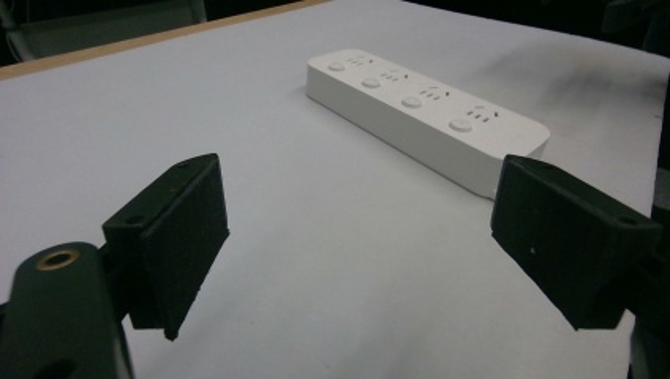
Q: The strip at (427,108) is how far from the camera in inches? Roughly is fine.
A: 10 inches.
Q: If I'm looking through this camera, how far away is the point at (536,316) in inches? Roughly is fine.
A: 6 inches.
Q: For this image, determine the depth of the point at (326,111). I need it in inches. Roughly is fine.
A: 12 inches.
